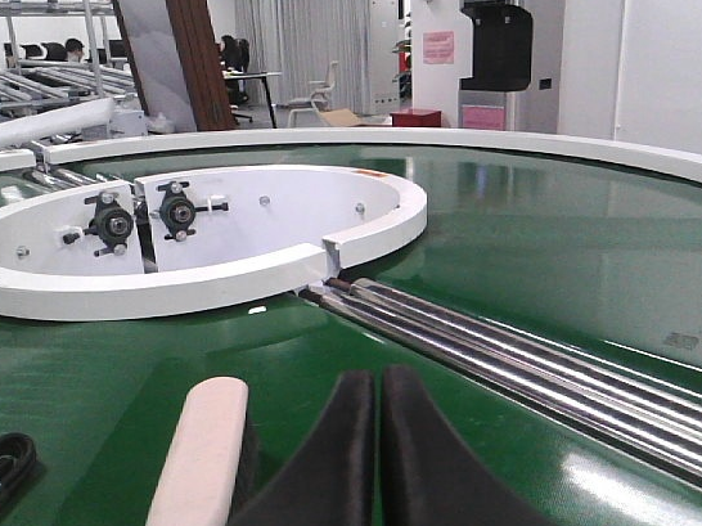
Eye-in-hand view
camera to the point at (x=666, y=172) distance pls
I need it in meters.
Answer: 1.14 meters
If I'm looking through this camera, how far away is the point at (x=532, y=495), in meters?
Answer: 0.37 meters
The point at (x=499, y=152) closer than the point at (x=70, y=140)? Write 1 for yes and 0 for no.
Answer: 1
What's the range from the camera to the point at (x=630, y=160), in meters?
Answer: 1.21 meters
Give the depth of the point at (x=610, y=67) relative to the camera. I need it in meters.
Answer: 3.29 meters
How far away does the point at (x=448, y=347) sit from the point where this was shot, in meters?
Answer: 0.55 meters
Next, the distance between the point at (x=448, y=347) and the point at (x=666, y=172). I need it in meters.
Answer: 0.80 meters
